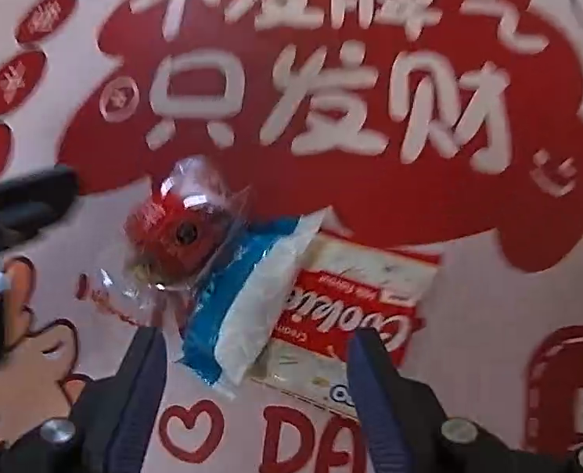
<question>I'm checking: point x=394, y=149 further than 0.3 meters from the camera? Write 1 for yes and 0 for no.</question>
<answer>0</answer>
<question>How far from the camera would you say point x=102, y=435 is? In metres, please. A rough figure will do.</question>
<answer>0.08 meters</answer>
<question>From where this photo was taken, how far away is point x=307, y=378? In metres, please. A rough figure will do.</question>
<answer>0.19 meters</answer>
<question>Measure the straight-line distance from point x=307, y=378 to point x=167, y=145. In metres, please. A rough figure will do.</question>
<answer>0.14 meters</answer>
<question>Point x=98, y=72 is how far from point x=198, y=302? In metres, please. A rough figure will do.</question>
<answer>0.18 meters</answer>
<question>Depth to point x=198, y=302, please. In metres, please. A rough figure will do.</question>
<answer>0.20 meters</answer>
